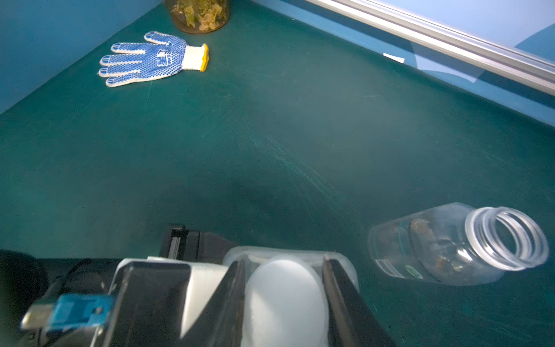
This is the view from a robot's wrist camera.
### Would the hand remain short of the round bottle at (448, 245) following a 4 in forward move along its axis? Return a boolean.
false

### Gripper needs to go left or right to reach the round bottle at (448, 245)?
right

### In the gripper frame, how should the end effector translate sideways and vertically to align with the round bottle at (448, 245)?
right by 5.6 in / down by 1.7 in

